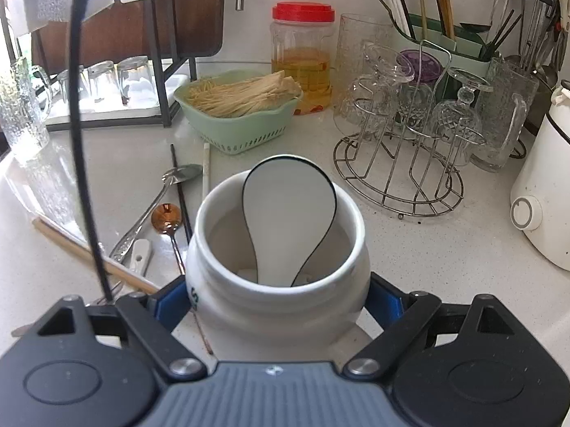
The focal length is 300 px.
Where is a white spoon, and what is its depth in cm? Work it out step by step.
Position in the image: (289, 216)
Edge pixels: (280, 154), (301, 269)
Apparent span = √((301 - 280)² + (269 - 154)²) = 117 px
Actual span ≈ 4.7 cm
Distance = focal length · actual span / apparent span = 300 · 4.7 / 117 = 12.1 cm
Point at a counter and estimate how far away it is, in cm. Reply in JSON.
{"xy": [455, 249], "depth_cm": 26.1}
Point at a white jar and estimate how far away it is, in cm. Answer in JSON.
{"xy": [278, 322], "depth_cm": 9.1}
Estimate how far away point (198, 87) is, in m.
0.38
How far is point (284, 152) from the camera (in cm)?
36.5
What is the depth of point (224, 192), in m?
0.12
